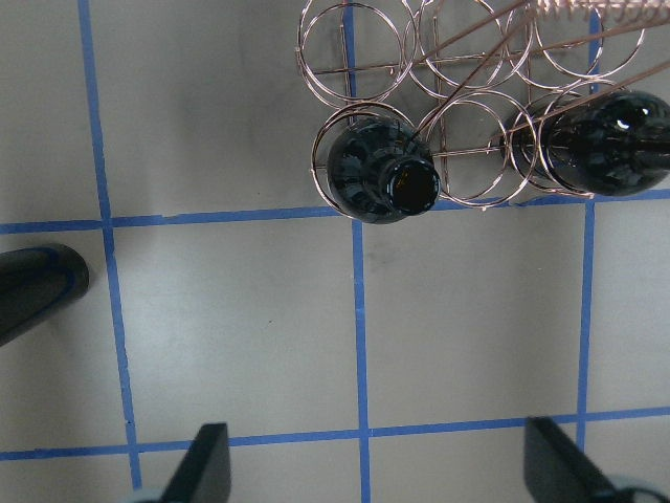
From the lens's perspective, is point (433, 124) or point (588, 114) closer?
point (588, 114)

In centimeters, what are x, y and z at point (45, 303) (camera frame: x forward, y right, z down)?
(40.3, -24.7, 4.6)

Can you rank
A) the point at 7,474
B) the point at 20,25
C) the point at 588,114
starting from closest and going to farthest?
the point at 588,114, the point at 20,25, the point at 7,474

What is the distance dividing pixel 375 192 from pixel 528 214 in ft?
0.886

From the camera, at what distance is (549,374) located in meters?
0.516

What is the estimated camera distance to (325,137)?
1.537 ft

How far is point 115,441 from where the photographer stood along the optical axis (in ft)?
1.664

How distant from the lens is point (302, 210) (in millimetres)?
478

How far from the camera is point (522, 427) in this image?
0.525m

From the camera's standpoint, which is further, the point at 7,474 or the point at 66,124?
the point at 7,474

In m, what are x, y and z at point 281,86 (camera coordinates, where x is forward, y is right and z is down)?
(0.459, -0.057, -0.153)

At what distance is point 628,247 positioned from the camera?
0.499 m

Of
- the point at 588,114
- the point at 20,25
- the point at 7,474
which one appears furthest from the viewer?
the point at 7,474

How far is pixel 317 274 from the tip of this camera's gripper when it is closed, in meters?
0.333

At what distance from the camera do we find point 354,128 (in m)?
0.321

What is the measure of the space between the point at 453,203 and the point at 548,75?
15.1 cm

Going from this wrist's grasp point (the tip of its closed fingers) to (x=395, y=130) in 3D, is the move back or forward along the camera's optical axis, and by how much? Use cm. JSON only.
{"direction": "forward", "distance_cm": 15.3}

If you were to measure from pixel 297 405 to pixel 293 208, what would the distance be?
0.680 feet

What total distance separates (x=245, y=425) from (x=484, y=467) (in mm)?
264

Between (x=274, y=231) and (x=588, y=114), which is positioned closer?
(x=588, y=114)

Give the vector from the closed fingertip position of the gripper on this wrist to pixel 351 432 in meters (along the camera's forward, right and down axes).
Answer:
(0.357, 0.000, 0.137)

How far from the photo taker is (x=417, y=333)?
1.650 feet

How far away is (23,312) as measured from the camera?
37.1 cm

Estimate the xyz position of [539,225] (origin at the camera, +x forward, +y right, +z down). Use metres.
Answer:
(0.491, 0.201, -0.023)

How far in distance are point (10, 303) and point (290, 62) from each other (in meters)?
0.309

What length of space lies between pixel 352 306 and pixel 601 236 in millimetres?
265

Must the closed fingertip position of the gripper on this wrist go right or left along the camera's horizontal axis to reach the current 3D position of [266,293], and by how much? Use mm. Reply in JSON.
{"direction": "left", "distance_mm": 87}
